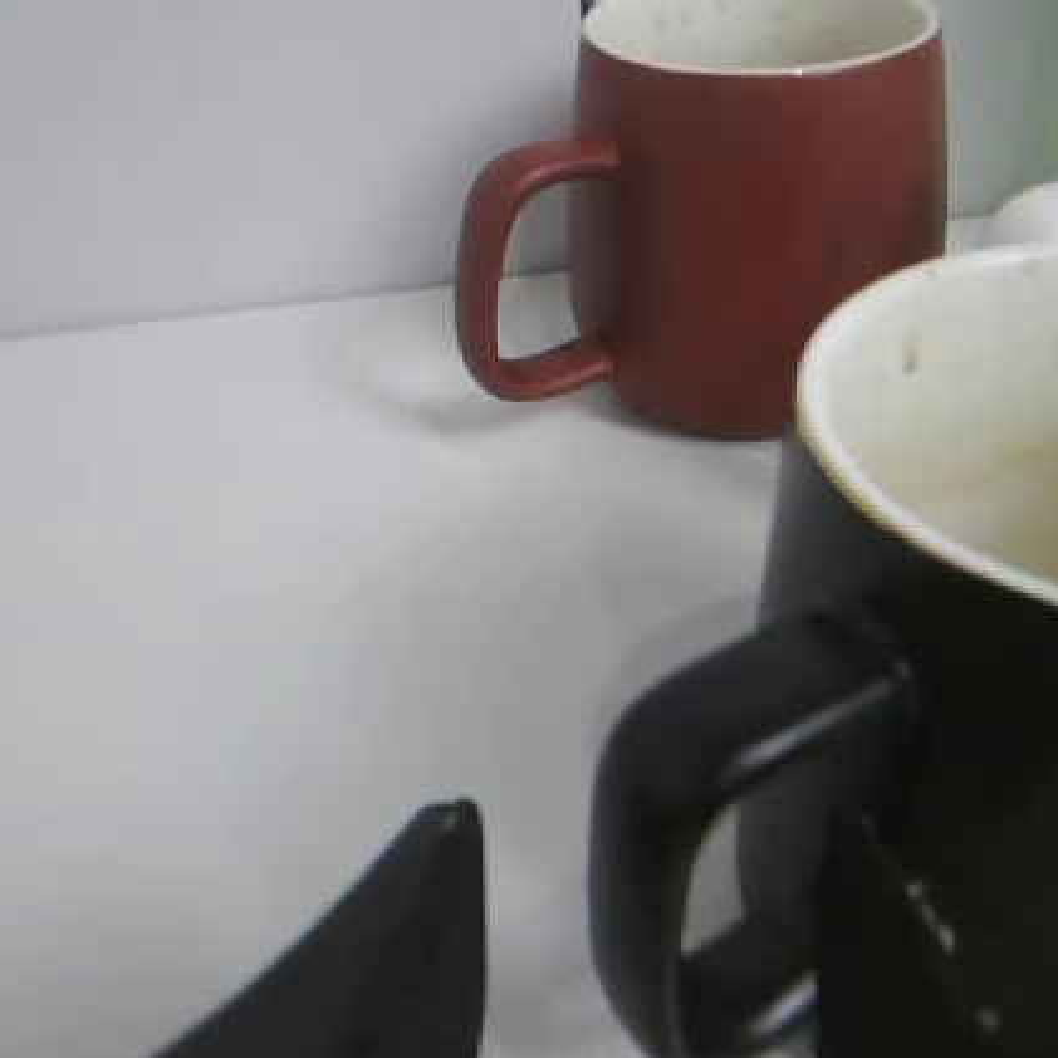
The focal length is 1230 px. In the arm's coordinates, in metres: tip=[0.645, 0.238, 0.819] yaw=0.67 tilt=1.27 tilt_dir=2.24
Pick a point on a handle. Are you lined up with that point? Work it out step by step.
Handle: at (684, 843)
Spot straight below the gripper: (644, 887)
Offset right in the image ≈ 0.004 m
Offset up in the image ≈ 0.002 m
Image right, in the arm's axes = (cos(yaw), sin(yaw)) = (cos(0.67), sin(0.67)) = (0.784, 0.621)
Image up, in the arm's axes = (-sin(yaw), cos(yaw)) = (-0.621, 0.784)
Move = offset right × image right + offset up × image up = 0.004 × (0.784, 0.621) + 0.002 × (-0.621, 0.784) = (0.002, 0.004) m
Goal = tip + move = (0.645, 0.238) + (0.002, 0.004) = (0.647, 0.242) m
Length of the move = √(0.002² + 0.004²) = 0.004 m
Lined up (within 0.02 m)? 0.004 < 0.02, so yes
